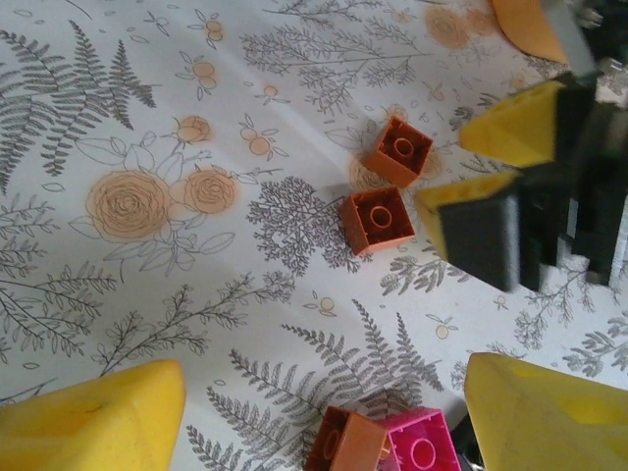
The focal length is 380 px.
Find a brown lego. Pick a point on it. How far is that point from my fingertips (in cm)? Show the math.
Where the fingertips would meet: pixel (324, 376), depth ≈ 9.4 cm
Brown lego: pixel (397, 157), depth ≈ 23.6 cm
Ahead = object depth - fingertip depth = 23.6 - 9.4 = 14.2 cm
Right of the fingertips ≈ 4.8 cm
Down from the fingertips ≈ -8.3 cm
Straight-line distance = √(ahead² + right² + down²) = √(14.2² + 4.8² + (-8.3)²) = 17.1 cm
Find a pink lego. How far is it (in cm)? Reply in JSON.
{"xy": [419, 437], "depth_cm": 18.2}
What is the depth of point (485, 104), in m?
0.306
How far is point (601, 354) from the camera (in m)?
0.258
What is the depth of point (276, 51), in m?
0.259
